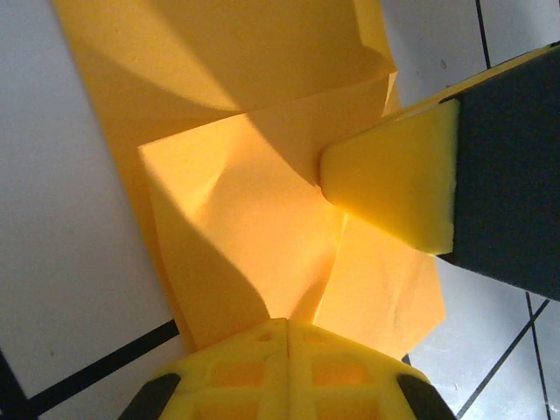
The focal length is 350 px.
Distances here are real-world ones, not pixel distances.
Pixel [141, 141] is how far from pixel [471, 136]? I'd say 2.7 inches.
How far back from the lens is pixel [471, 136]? Depth: 2.6 inches.
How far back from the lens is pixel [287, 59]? The depth is 3.8 inches.
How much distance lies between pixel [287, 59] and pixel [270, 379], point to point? It comes to 3.2 inches.
